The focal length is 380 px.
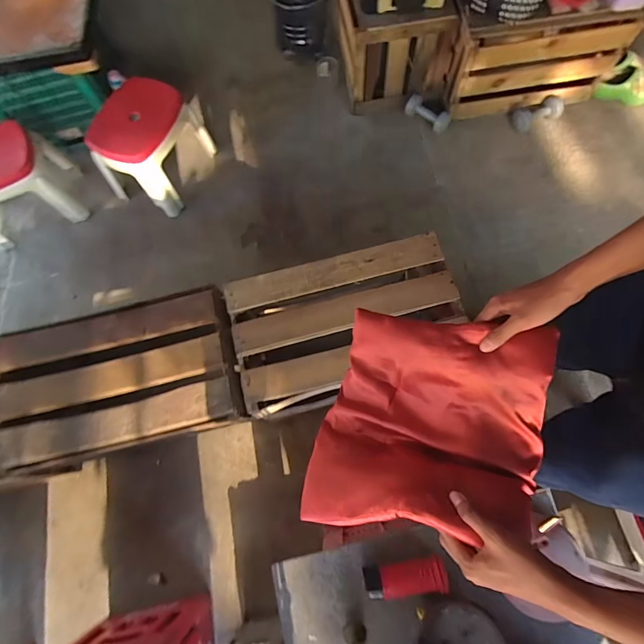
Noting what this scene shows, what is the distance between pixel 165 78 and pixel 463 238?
152.6 centimetres

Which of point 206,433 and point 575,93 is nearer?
point 206,433

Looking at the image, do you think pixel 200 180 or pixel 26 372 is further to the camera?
pixel 200 180

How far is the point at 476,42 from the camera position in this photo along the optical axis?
51.47 inches

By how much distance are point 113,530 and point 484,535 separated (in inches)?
47.86

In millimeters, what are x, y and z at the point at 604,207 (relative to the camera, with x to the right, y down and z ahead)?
(1091, -443, 1459)

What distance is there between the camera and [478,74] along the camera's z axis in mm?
1433

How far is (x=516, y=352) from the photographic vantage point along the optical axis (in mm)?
478

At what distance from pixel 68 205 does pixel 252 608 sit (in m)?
1.499

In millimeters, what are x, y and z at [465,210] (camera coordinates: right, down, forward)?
(581, -449, 1524)

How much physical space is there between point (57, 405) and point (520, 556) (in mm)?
1042

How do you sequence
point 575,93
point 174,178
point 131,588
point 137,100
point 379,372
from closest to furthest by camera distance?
point 379,372 → point 131,588 → point 137,100 → point 174,178 → point 575,93

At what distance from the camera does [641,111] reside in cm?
165.6

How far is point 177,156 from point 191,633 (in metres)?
1.509

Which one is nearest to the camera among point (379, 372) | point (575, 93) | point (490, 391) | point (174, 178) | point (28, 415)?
point (490, 391)

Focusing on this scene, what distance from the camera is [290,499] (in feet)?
3.806

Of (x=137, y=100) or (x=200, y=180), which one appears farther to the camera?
(x=200, y=180)

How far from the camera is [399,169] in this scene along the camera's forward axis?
153.5 centimetres

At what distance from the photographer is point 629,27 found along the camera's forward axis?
4.544 ft

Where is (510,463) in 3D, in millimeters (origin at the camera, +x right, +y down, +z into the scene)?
(247, 185, 493)

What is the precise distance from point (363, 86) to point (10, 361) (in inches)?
61.70

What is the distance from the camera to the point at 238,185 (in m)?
1.521

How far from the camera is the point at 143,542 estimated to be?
1177 millimetres
